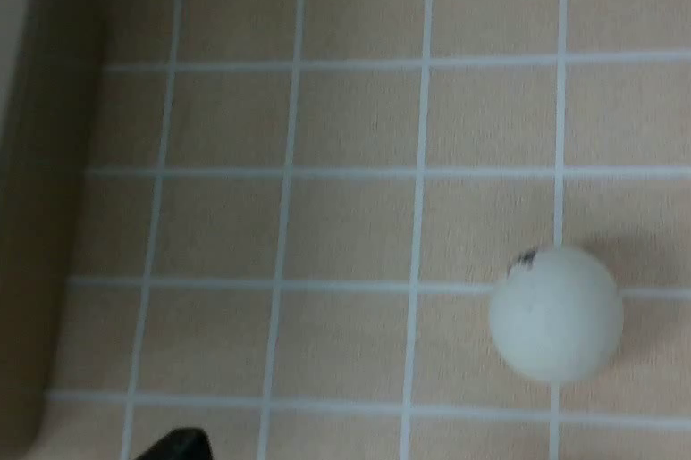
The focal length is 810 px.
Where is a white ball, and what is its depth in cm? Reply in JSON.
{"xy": [556, 304], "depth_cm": 22.7}
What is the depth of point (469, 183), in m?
0.276
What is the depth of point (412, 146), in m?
0.282
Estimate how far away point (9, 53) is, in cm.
20.7
